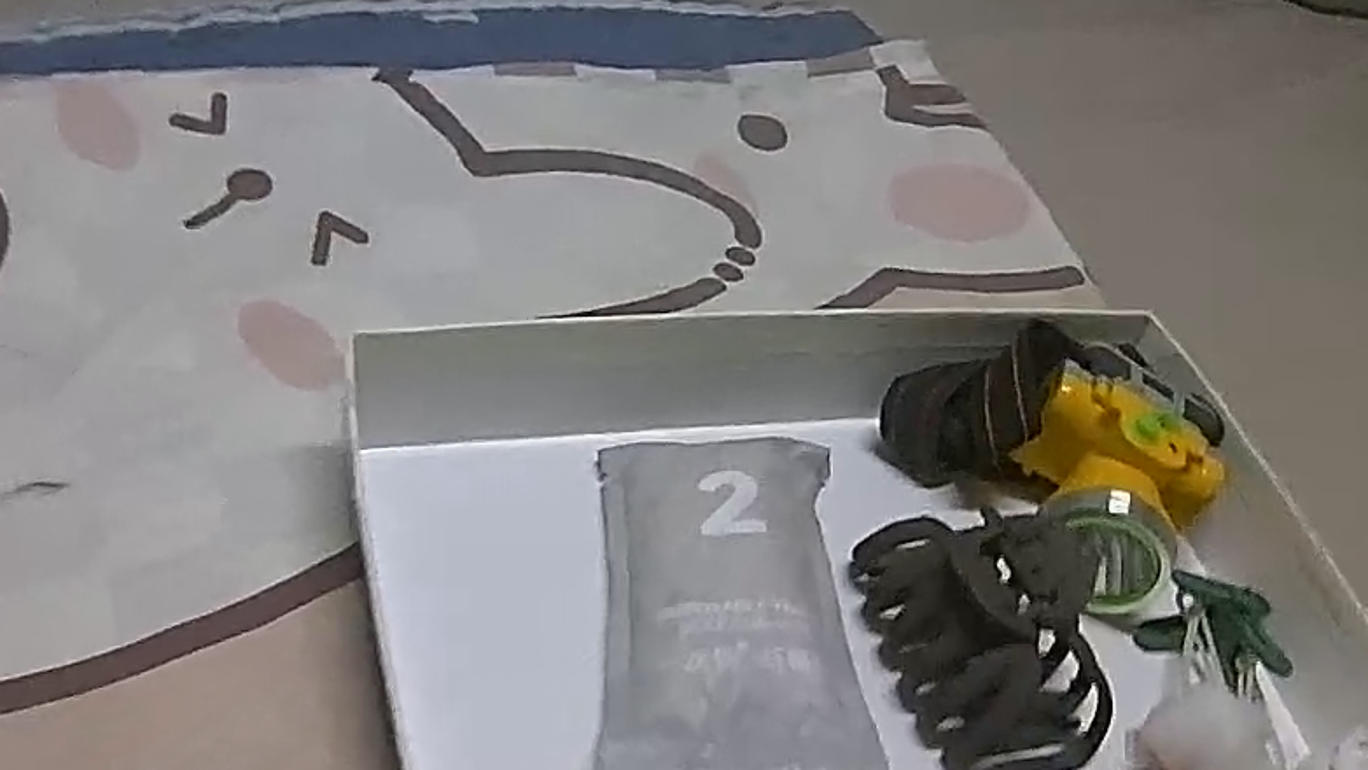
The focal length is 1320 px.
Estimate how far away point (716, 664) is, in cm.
37.0
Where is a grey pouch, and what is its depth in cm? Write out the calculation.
Location: (733, 704)
Edges: (607, 647), (846, 637)
Size in pixels = √((846 − 607)² + (647 − 637)²) = 239 px
Physical size ≈ 7.1 cm
Depth = focal length × physical size ÷ size in pixels = 1320 × 7.1 ÷ 239 = 39.2 cm
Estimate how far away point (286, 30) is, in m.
0.58
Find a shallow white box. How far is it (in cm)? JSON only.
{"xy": [471, 427], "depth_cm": 43.9}
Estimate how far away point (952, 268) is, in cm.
56.2
